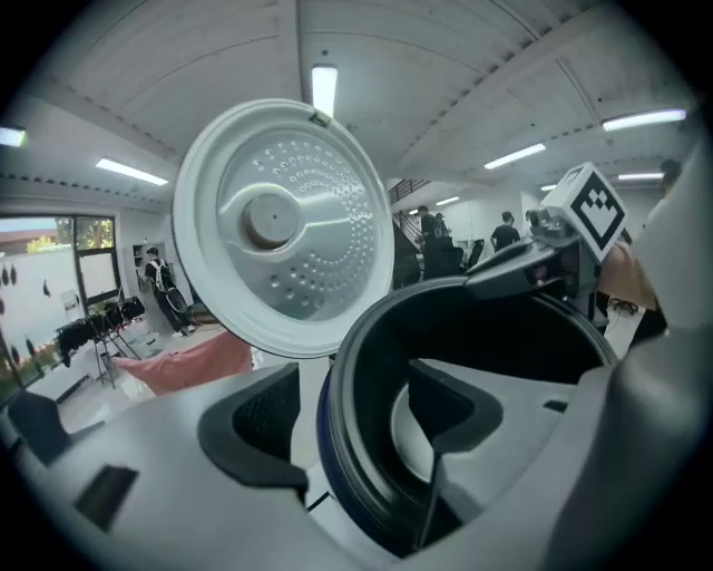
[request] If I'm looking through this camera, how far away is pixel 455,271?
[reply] 69.3 inches
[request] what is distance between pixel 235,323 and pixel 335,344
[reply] 3.8 inches
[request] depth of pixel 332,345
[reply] 6.3 inches
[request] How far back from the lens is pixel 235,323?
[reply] 3.6 inches
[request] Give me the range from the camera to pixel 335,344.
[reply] 6.4 inches
